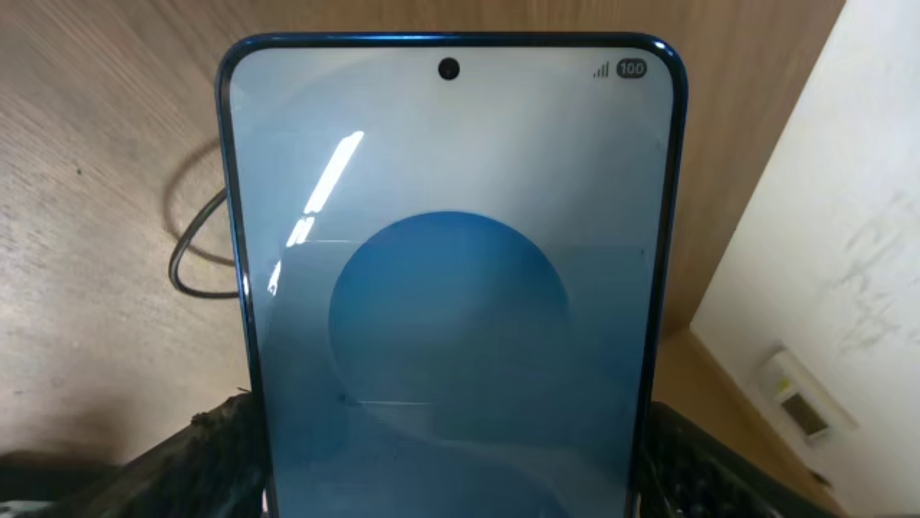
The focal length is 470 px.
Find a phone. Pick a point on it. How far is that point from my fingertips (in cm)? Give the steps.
Where the fingertips would meet: pixel (455, 425), depth ~ 9.5 cm
Phone: pixel (452, 160), depth ~ 7.8 cm
Forward = object depth - fingertip depth = 7.8 - 9.5 = -1.7 cm
Right of the fingertips ~ 0.0 cm
Down from the fingertips ~ -5.0 cm
Distance = sqrt(forward**2 + right**2 + down**2) = sqrt((-1.7)**2 + 0.0**2 + (-5.0)**2) = 5.3 cm
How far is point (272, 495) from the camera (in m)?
0.095
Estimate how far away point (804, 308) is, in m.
0.569
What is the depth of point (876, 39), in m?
0.345
